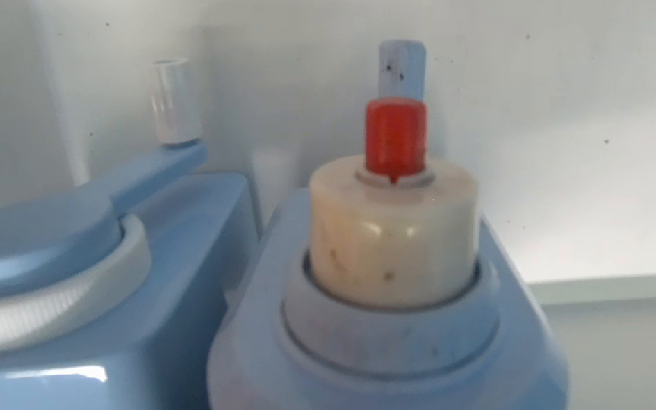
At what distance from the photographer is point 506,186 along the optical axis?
15.1cm

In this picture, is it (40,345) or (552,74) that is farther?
(552,74)

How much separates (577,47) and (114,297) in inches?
5.32

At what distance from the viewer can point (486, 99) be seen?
0.457 feet

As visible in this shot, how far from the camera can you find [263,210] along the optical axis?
0.159 metres

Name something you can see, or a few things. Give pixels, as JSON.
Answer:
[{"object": "blue sharpener", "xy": [381, 402]}]

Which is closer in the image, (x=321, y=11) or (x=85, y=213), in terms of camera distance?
(x=85, y=213)

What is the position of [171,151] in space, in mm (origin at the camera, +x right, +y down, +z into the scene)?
(-41, -14, 131)

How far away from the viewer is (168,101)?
0.415 feet

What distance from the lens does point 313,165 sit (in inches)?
5.96

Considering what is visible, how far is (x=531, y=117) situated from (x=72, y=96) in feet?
0.460

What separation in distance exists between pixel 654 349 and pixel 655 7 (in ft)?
0.354

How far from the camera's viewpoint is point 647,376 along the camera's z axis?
14.8 centimetres

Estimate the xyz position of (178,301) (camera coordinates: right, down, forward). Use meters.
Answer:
(-0.028, 0.016, 0.095)

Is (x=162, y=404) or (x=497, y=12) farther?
(x=497, y=12)

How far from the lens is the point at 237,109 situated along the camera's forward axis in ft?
0.478

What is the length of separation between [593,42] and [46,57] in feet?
0.531

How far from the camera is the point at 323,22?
0.134 meters
